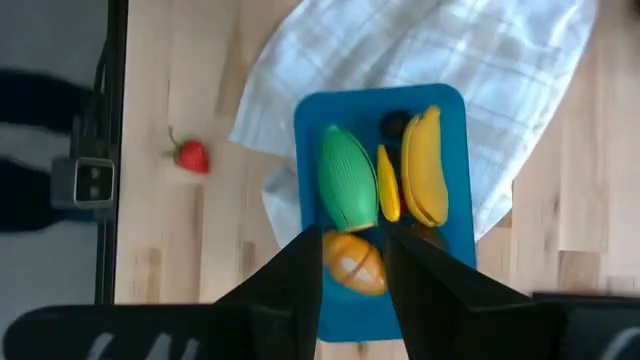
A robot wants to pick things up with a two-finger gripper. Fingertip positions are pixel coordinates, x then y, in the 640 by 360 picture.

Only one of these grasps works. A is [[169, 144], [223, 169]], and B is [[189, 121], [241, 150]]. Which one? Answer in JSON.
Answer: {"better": "A", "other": "misses"}

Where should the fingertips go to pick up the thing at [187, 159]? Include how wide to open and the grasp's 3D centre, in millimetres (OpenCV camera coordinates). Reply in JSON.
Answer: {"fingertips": [[192, 181], [200, 131]], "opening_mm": 52, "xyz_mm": [-133, -25, 332]}

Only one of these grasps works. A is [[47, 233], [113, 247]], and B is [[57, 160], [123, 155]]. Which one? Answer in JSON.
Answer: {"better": "B", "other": "misses"}

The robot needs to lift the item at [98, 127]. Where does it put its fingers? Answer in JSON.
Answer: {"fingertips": [[64, 147], [121, 153]]}

